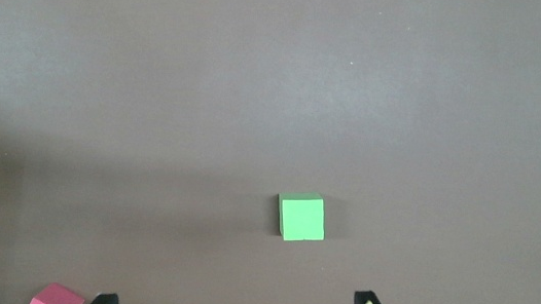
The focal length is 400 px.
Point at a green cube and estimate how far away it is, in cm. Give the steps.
Pixel: (301, 210)
Edge pixels: (280, 216), (323, 216)
Size in the image = 323 - 280 = 43 px
Actual size ≈ 6.2 cm
Distance = focal length × actual size / size in the image = 400 × 6.2 / 43 = 57.7 cm
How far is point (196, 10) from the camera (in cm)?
60.5
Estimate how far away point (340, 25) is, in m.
0.607
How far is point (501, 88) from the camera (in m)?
0.614
